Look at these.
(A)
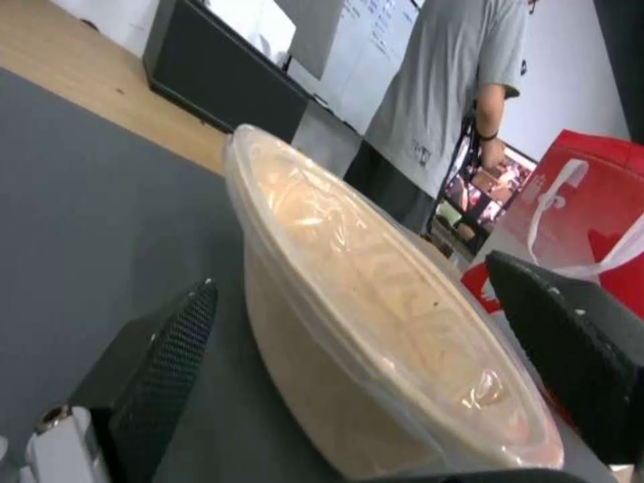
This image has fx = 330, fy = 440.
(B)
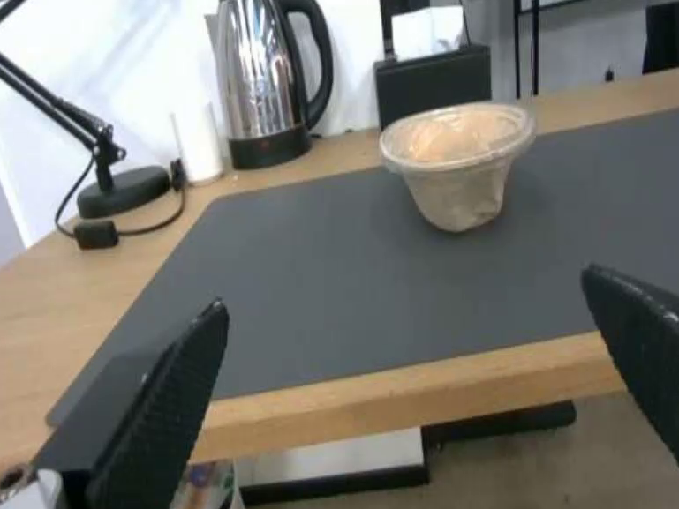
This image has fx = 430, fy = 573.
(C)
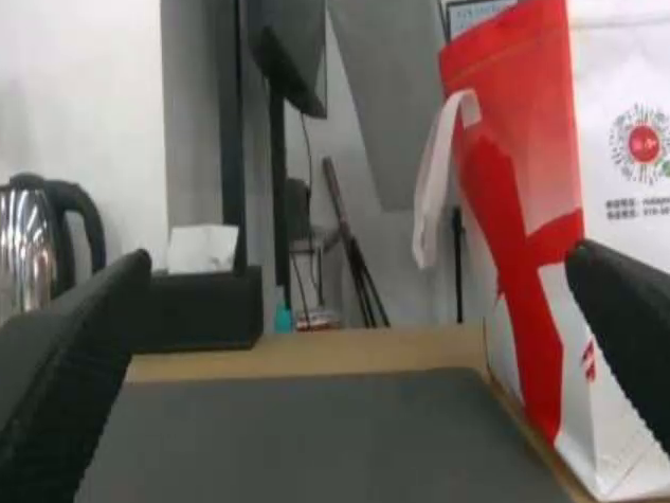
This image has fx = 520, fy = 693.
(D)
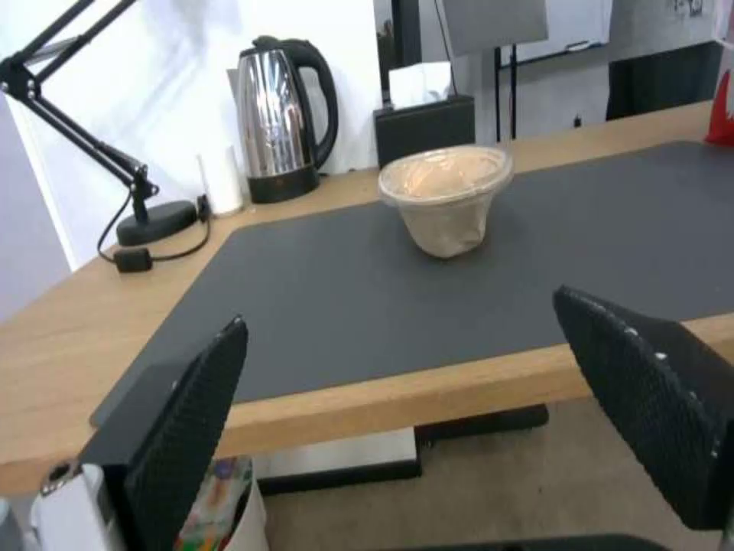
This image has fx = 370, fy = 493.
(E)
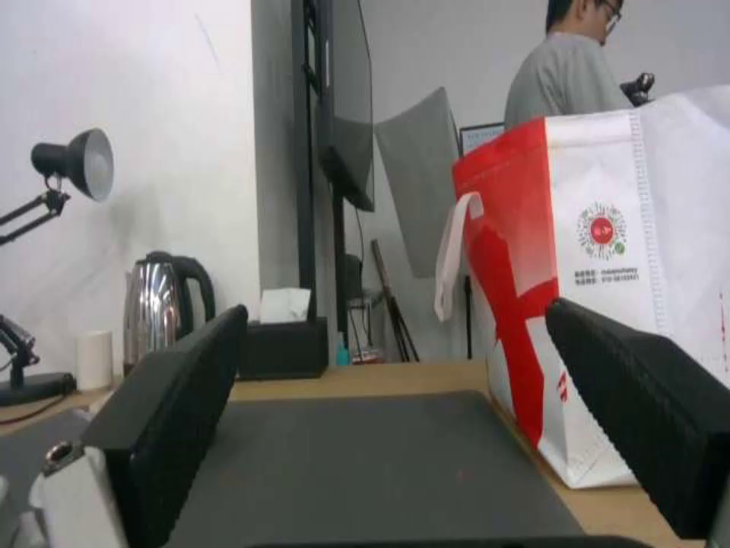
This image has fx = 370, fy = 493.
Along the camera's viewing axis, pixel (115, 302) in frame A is 136 mm out.
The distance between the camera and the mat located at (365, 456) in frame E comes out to 467 mm.
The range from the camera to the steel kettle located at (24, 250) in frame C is 828 mm.
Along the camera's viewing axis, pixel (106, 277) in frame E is 1008 mm out.
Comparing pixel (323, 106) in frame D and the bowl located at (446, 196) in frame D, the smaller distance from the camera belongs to the bowl located at (446, 196) in frame D.
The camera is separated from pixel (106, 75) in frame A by 321 mm.
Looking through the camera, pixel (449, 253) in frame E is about 464 mm away.
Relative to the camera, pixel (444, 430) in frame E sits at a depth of 524 mm.
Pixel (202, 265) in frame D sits 529 mm from the camera.
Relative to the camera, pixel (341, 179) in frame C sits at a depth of 3267 mm.
